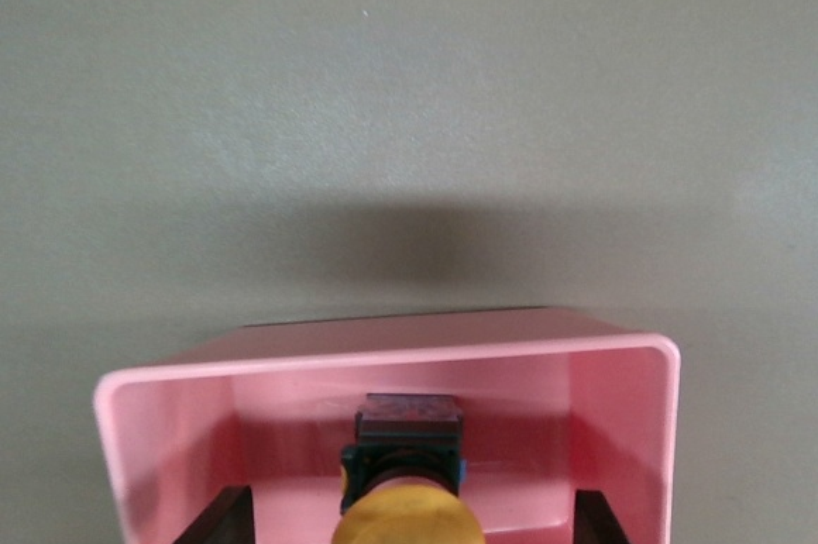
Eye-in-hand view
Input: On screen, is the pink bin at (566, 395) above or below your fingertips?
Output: Above.
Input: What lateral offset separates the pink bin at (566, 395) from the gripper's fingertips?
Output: 0.055 m right.
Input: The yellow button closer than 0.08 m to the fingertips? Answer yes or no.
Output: Yes.
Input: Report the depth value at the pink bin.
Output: 0.213 m.
